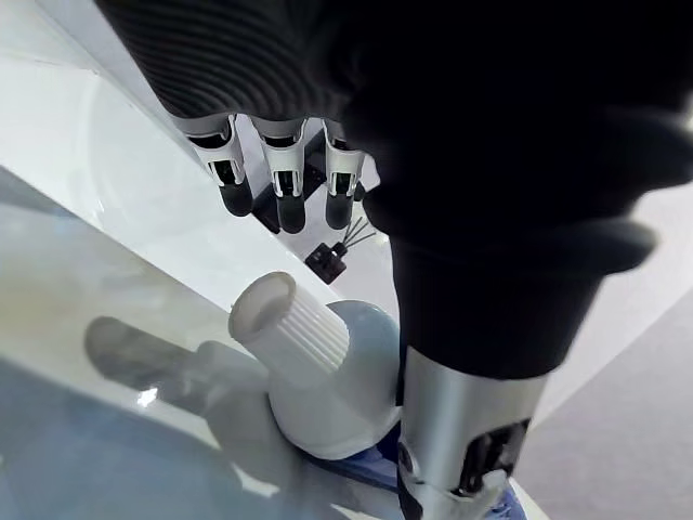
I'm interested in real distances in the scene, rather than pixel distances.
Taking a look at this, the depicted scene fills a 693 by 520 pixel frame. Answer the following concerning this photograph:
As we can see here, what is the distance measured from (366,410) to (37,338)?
0.086 m

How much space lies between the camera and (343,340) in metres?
0.107

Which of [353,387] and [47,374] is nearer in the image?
[47,374]

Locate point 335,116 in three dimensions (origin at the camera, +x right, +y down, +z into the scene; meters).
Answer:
(-0.005, -0.035, 0.074)

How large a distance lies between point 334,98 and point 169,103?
4.4cm

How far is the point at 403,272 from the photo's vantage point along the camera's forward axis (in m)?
0.066

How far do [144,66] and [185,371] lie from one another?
78mm

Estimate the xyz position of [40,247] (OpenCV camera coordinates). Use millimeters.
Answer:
(-84, -6, 87)

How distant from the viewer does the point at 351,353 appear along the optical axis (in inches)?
4.19

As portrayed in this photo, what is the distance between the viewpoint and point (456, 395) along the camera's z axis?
67 mm

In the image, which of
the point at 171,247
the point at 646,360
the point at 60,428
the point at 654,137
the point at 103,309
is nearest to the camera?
the point at 654,137

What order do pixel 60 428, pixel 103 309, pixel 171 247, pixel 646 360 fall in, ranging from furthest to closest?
pixel 646 360 → pixel 171 247 → pixel 103 309 → pixel 60 428

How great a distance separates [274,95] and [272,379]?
0.083 m

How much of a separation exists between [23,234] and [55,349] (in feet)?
0.118

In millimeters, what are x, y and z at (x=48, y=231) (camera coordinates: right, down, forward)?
(-87, -11, 93)

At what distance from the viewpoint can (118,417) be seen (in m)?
0.073

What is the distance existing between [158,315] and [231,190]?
0.074 meters

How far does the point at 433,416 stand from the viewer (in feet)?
0.240

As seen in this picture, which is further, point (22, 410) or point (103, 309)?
point (103, 309)

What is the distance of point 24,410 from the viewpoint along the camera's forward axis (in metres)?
0.061

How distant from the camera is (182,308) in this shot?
112 millimetres

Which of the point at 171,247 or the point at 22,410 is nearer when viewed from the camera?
the point at 22,410

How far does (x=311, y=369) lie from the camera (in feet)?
0.341
